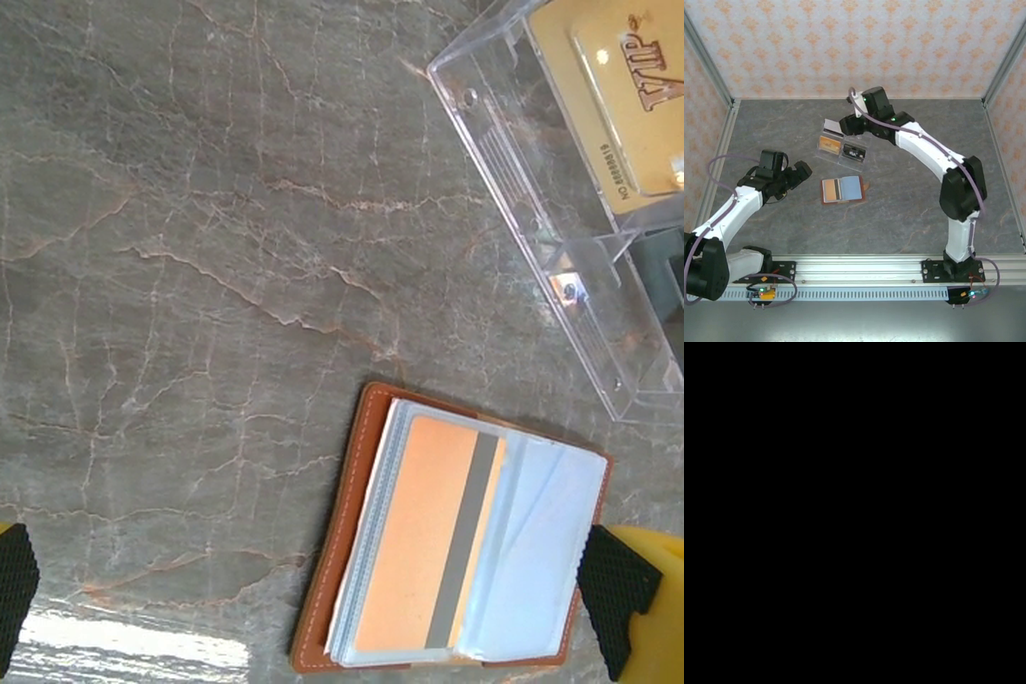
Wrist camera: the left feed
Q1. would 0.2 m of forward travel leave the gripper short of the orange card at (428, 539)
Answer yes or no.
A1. no

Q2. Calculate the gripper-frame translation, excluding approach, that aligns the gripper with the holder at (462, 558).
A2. 0.062 m to the right, 0.100 m down

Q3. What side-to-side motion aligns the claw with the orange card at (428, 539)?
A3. 0.046 m to the right

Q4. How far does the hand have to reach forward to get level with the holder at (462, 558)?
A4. 0.093 m

